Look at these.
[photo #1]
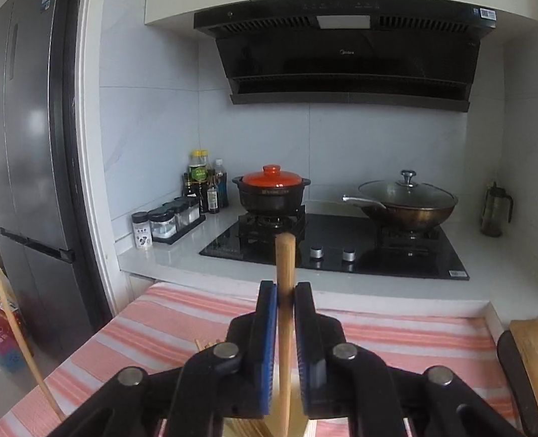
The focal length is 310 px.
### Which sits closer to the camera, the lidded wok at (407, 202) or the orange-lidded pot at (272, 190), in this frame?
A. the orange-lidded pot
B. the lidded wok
B

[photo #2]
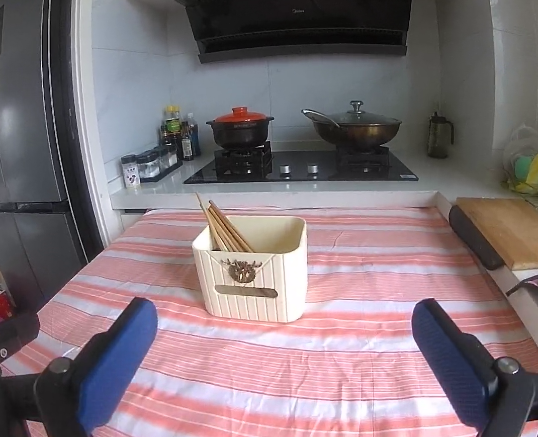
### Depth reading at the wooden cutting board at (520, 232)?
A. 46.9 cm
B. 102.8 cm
A

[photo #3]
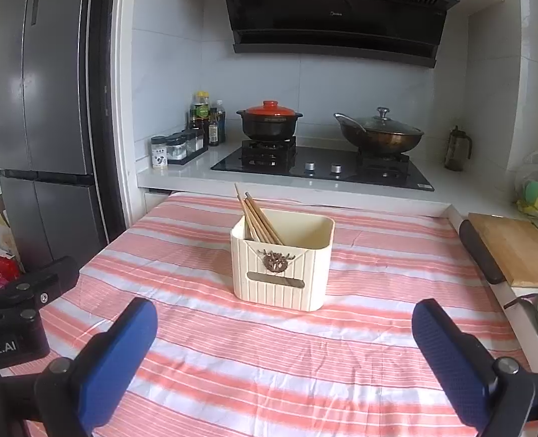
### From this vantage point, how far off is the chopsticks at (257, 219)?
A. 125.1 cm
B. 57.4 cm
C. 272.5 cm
B

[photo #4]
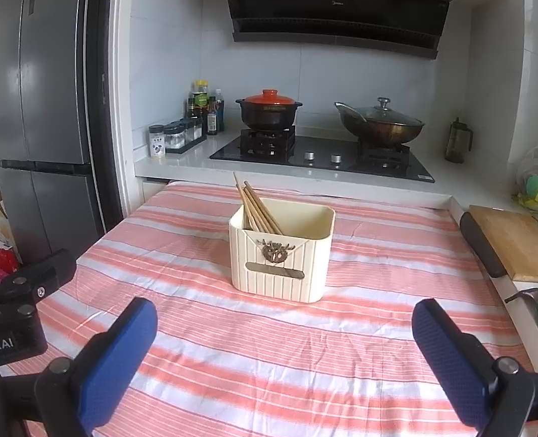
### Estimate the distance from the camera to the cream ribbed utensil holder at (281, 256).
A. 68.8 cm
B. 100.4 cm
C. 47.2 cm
C

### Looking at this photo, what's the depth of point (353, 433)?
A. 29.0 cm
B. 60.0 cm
A

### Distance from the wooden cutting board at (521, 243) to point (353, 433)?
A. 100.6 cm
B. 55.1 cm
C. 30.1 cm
B

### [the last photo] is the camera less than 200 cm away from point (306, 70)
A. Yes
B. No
A

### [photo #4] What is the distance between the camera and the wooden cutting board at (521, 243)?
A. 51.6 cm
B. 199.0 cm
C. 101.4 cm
A

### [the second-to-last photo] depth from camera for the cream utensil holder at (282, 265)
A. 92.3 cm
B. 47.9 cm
B

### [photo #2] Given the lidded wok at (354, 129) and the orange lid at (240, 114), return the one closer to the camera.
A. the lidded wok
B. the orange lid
A

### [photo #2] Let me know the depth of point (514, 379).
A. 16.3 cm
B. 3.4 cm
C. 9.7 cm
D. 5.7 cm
D

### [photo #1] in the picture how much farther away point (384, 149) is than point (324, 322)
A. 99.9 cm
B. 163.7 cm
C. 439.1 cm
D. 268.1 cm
A

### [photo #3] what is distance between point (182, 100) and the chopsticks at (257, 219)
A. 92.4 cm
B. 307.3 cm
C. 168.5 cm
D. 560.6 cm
A

